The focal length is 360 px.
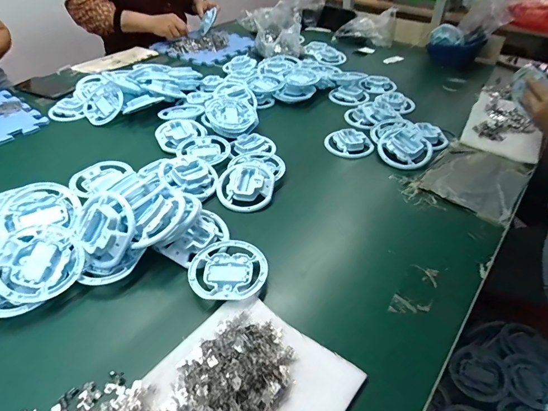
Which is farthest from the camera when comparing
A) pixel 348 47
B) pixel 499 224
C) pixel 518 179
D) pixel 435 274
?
pixel 348 47

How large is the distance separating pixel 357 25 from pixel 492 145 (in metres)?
0.755

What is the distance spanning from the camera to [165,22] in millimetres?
1249

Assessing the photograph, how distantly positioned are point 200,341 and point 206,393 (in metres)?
0.064

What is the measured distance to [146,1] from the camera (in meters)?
1.253

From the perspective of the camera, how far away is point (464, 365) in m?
0.755

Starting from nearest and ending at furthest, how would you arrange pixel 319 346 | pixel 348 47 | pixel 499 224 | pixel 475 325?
pixel 319 346, pixel 499 224, pixel 475 325, pixel 348 47

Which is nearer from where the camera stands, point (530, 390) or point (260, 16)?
point (530, 390)

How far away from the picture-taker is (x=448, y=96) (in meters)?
1.022

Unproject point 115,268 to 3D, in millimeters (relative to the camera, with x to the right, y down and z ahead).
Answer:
(-223, 89, 507)

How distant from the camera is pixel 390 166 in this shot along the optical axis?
734mm

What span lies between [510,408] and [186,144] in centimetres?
82.3

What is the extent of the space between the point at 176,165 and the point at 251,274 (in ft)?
0.852

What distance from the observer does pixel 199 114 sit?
33.99 inches

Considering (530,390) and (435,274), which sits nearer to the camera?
(435,274)

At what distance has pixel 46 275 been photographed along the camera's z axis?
0.479 metres

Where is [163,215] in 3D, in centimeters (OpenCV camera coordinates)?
(-15.8, 1.5, 51.3)

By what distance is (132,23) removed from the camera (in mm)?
1221

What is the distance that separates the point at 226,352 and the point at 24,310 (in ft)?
0.871

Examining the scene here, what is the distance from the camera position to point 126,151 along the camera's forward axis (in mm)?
787

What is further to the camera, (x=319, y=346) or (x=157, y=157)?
(x=157, y=157)

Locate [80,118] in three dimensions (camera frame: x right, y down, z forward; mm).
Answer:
(-469, -212, 874)

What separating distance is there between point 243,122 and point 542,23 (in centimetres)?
113.8
